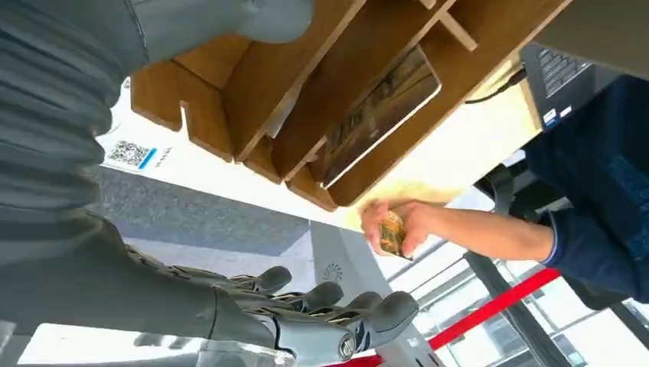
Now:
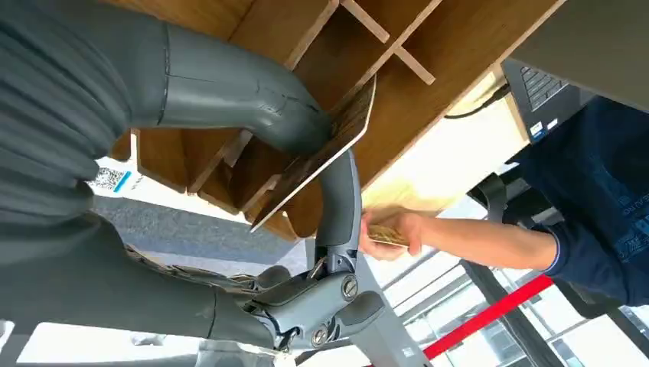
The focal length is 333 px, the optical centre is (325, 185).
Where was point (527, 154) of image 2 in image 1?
[540, 143]
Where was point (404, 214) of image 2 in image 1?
[413, 204]
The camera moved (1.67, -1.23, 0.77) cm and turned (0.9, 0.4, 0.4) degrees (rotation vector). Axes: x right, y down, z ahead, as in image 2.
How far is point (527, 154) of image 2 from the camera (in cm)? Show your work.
Same point in image 1: (540, 143)
Lens distortion: small
Without the rotation = (540, 143) rotated by (-0.9, -0.4, -0.4) degrees = (536, 147)
Parallax in x = 536 - 527 = 9 px, too small to triangulate
Estimated depth: about 61.6 cm
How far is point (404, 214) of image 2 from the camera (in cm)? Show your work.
Same point in image 1: (413, 204)
Lens distortion: small
Without the rotation = (413, 204) rotated by (-0.9, -0.4, -0.4) degrees = (411, 209)
Parallax in x = 411 - 404 = 7 px, too small to triangulate
Estimated depth: about 47.1 cm
